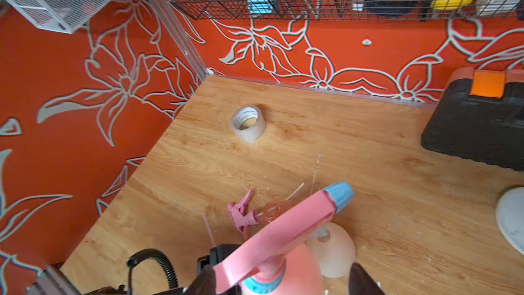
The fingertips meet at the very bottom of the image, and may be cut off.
- Does reaching the all-pink nozzle located at x=241, y=215 mean moving the hand left or right?
= left
- State the lateral offset of the pink-and-blue spray nozzle located at x=291, y=226 with respect to the gripper tips. Answer in m. Use signs: + is left.
= -0.004
- Tell me whether the jaws would still fall short of the cream-white bottle located at x=333, y=252 once pushed 0.1 m along their axis. Reply YES or NO.
= YES
- Please find the distance between the black-and-orange case located at x=509, y=129 and the gripper's fingertips. Answer in m.
= 0.425
- Tell me how far into the scene the all-pink nozzle located at x=241, y=215 sits, measured from the camera. Answer in m.
= 0.488
- Lateral offset, tool tip to the cream-white bottle located at x=333, y=252 in m? Positive means left.
= -0.072
- From this vantage point, how far off is the pink-and-blue spray nozzle located at x=291, y=226 in m?
= 0.116
